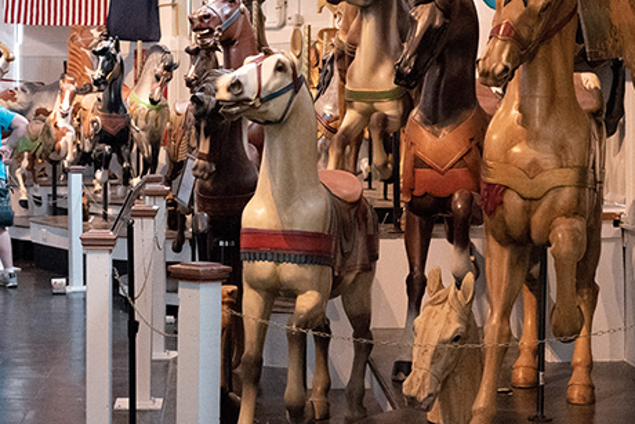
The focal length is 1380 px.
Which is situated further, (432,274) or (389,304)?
(389,304)

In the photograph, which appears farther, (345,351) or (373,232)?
(345,351)

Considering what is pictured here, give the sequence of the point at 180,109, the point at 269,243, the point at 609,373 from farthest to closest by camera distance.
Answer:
the point at 180,109 → the point at 609,373 → the point at 269,243

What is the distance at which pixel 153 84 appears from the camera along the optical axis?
38.0 feet

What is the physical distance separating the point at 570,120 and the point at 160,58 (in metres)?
6.84

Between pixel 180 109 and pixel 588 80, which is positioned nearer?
pixel 588 80

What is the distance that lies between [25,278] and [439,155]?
742 centimetres

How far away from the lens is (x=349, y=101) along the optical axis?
246 inches

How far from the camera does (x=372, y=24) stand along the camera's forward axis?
612 centimetres

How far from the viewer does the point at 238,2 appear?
5.85 m

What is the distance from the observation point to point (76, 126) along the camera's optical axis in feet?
42.3

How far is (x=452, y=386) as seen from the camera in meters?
4.80

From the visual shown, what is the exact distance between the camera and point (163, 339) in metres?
8.26

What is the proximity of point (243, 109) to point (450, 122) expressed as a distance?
1.10 metres

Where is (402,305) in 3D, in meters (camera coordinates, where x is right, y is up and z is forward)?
(0.40, -0.45, 6.72)

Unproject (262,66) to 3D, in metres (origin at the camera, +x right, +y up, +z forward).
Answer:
(-0.18, 0.49, 4.64)

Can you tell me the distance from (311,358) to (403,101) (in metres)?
1.32

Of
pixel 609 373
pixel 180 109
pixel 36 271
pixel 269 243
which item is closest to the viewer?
pixel 269 243

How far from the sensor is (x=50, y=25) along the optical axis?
1897 cm

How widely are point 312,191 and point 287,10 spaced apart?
8.80m

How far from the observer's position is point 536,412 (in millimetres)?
4967

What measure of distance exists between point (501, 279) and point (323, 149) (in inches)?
92.6

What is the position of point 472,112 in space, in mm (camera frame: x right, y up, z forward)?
(603, 389, 5451)
